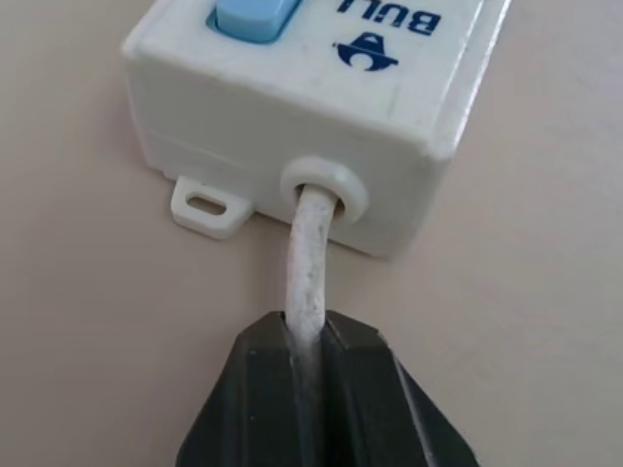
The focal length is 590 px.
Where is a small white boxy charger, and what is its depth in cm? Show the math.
Pixel: (306, 57)
Endpoints: (129, 93), (473, 93)
Size in pixels = 473 - 129 = 344 px
Real size ~ 5.7 cm
Depth = focal length * real size / size in pixels = 590 * 5.7 / 344 = 9.8 cm
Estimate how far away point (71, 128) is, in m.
0.13
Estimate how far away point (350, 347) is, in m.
0.08
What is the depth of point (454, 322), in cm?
10.8
